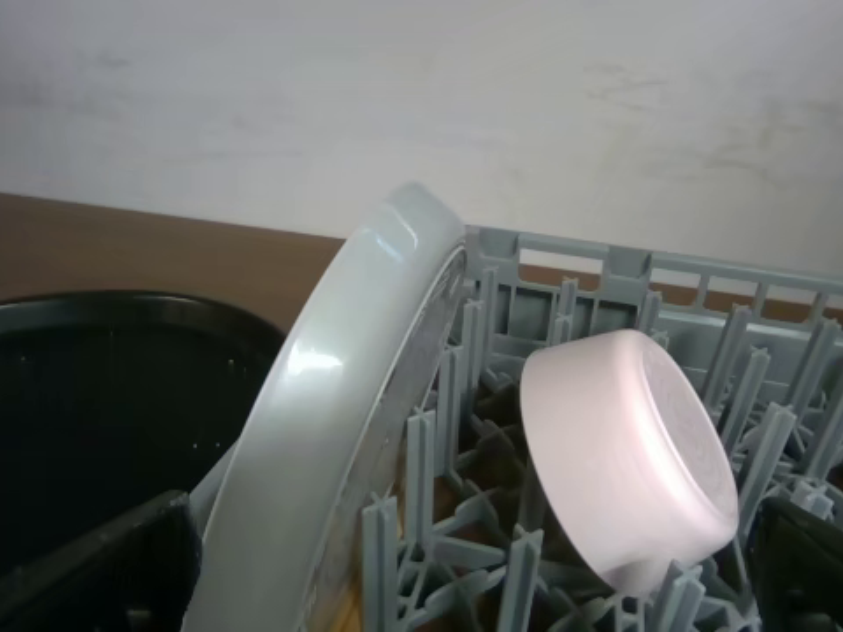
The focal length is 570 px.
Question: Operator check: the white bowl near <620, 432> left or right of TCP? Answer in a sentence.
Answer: To bring the tool in line with the white bowl near <620, 432>, nudge it right.

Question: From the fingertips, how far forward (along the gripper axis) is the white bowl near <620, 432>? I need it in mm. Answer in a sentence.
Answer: Counting only the direction the gripper points, the white bowl near <620, 432> is ahead of the jaw tips by 113 mm.

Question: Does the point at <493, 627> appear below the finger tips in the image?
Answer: Yes.

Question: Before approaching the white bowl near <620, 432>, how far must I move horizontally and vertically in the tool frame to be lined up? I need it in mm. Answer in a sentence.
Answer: The gripper should go 60 mm to the right and 64 mm down.

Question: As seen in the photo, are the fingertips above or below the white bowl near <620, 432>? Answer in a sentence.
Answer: In the photo, the fingertips are below the white bowl near <620, 432>.

